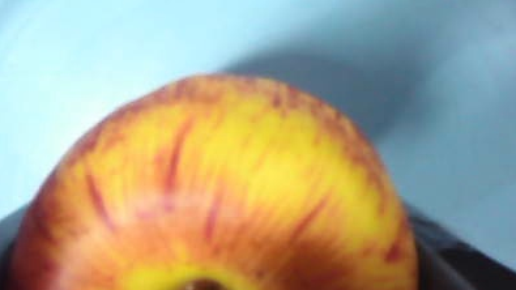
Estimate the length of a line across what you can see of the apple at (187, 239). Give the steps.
Physical size ≈ 6.2 cm
Endpoints: (17, 239), (413, 239)
Apparent size = 413 - 17 = 396 px
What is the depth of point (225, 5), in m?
0.148
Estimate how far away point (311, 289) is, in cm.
8.2
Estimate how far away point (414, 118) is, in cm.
14.7
